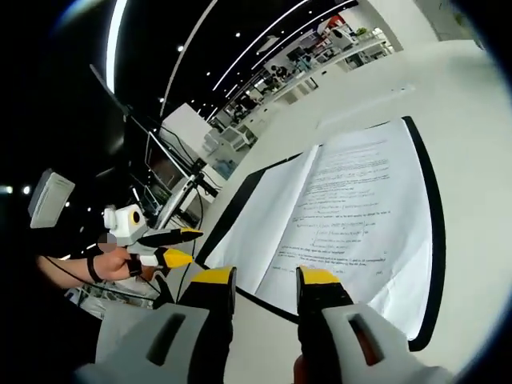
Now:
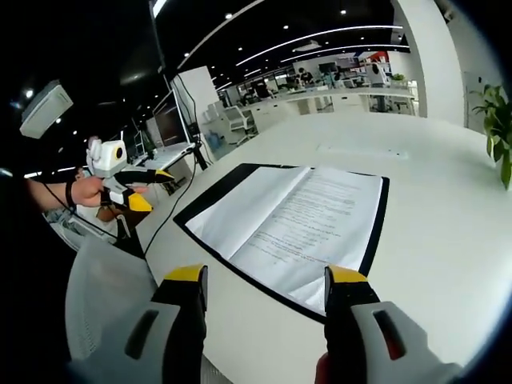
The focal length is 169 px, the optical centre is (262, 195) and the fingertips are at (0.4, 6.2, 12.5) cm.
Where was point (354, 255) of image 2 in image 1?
[421, 232]
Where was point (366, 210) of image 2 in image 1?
[407, 161]
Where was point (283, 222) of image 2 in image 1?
[308, 224]
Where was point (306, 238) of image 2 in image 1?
[345, 233]
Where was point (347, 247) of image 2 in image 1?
[405, 223]
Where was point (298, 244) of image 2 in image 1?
[337, 246]
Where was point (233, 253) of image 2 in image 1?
[258, 284]
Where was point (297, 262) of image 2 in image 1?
[342, 275]
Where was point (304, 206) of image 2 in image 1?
[327, 192]
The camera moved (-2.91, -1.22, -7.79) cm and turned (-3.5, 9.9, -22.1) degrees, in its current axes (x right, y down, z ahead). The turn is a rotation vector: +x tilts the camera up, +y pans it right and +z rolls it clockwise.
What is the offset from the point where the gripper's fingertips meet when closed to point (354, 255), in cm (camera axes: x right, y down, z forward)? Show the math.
In image 1: (421, 232)
Lens distortion: too large to triangulate
Depth ≈ 19.4 cm
Right of the camera ≈ 12.5 cm
Down from the camera ≈ 8.1 cm
Offset = (right, down, depth) - fingertips = (12.5, 8.1, 19.4) - (0.4, 6.2, 12.5) = (12.1, 1.9, 6.9) cm
Between the fingers? no
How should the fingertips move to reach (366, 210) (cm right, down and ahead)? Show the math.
In image 1: (407, 161)
Lens distortion: too large to triangulate
Depth ≈ 25.2 cm
Right of the camera ≈ 18.0 cm
Down from the camera ≈ 2.6 cm
Offset = (right, down, depth) - fingertips = (18.0, 2.6, 25.2) - (0.4, 6.2, 12.5) = (17.6, -3.6, 12.7) cm
Between the fingers? no
